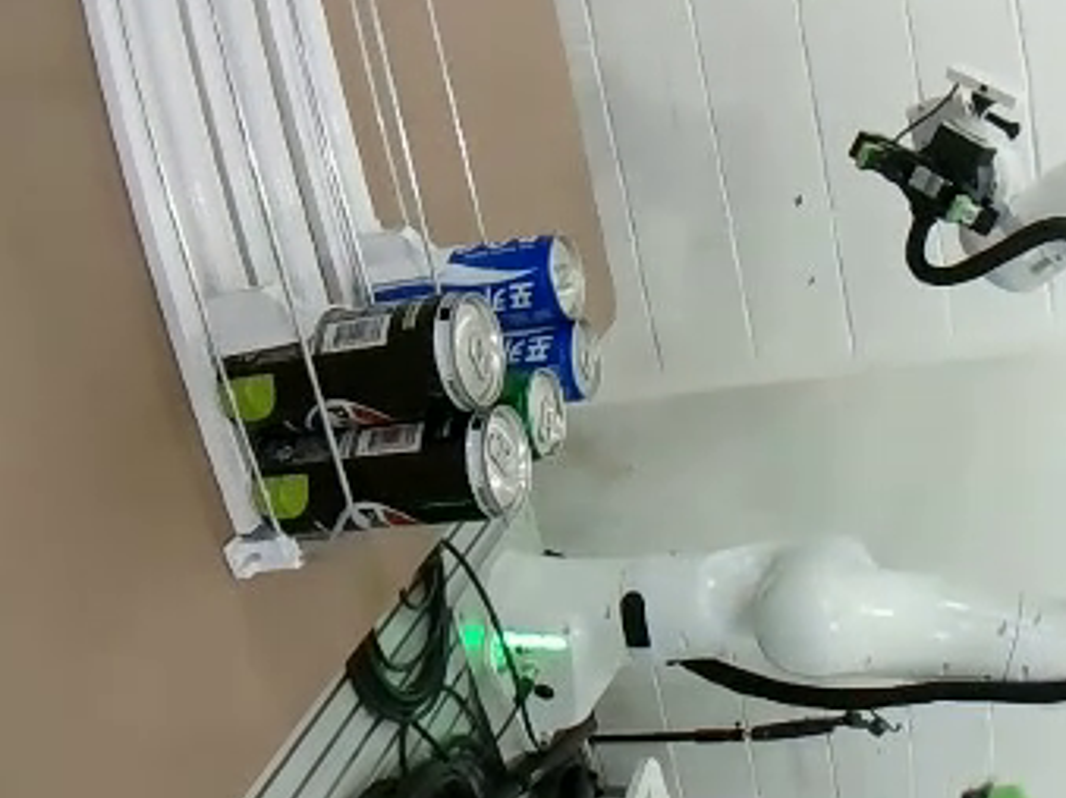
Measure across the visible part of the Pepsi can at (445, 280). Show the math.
Physical size ≈ 13.1 cm
Edge pixels: (368, 279), (582, 283)
Size in the image = √((582 − 368)² + (283 − 279)²) = 214 px
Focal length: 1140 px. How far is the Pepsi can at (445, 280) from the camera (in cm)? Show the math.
Distance from the camera = focal length × physical size ÷ size in the image = 1140 × 13.1 ÷ 214 = 69.8 cm
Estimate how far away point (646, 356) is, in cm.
225.4
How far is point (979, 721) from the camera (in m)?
2.453
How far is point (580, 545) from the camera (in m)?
2.423
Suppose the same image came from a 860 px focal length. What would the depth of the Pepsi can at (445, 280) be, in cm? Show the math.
Distance from the camera = focal length × physical size ÷ size in the image = 860 × 13.1 ÷ 214 = 52.6 cm
